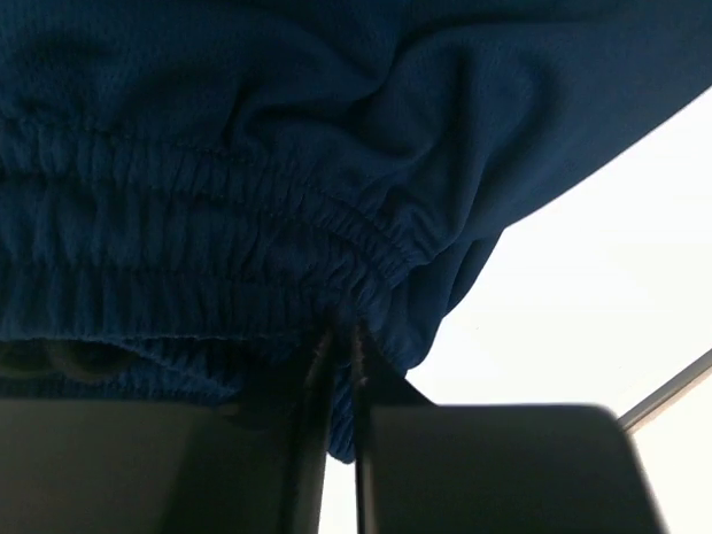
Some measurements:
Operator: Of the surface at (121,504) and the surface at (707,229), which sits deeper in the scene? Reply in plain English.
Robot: The surface at (707,229), by depth.
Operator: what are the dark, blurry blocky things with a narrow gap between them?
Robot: the gripper's fingers
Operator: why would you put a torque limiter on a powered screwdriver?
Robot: It stops the driver from over-tightening and stripping the screw or damaging the part.
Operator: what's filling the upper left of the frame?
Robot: It's a dark blue piece of cloth, apparently a garment, with a gathered elastic band.
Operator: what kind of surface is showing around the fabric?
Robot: It's a plain, bright white surface.
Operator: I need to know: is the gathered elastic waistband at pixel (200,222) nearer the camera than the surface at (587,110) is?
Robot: yep
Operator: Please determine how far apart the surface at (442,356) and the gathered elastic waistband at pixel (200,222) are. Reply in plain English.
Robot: Approximately 0.148 m.
